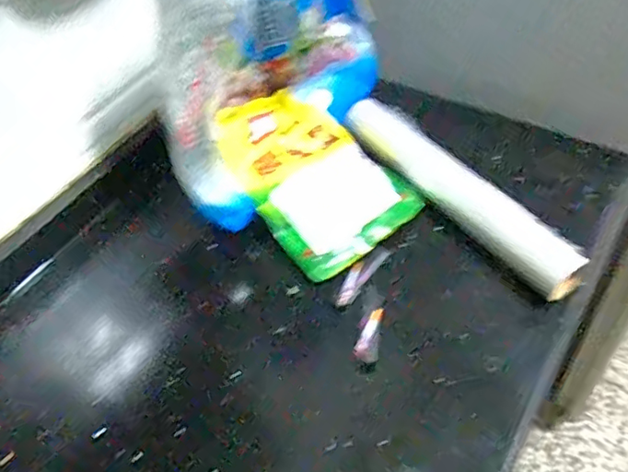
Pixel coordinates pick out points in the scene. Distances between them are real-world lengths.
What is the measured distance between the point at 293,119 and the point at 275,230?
0.452 ft

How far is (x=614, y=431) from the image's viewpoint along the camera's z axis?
122.1cm

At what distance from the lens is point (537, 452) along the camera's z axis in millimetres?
1195

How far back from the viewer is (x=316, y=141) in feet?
2.070

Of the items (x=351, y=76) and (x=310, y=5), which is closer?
(x=310, y=5)

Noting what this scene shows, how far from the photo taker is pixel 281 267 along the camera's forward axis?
57.1cm

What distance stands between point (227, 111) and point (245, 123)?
28 millimetres

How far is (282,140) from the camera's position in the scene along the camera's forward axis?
24.41 inches

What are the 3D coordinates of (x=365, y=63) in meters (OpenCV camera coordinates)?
(0.059, -0.199, 0.668)

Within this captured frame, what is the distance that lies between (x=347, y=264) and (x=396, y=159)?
0.459ft

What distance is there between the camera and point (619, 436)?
1.214 m

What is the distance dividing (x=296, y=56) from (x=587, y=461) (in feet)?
3.398

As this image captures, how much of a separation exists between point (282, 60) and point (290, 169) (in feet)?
0.385

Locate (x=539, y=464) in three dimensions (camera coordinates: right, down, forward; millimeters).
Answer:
(458, 464, 1180)

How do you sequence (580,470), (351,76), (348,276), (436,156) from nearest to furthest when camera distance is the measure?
(348,276) < (436,156) < (351,76) < (580,470)

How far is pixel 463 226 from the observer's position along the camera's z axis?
578mm

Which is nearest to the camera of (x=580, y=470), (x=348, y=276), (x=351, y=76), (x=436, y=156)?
(x=348, y=276)

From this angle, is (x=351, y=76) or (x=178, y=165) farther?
(x=351, y=76)

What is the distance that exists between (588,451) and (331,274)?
0.941m

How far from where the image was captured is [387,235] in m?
0.582

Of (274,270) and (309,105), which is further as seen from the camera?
(309,105)

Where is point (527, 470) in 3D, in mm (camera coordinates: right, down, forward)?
(430, 473, 1170)

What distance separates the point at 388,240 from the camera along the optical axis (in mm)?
591
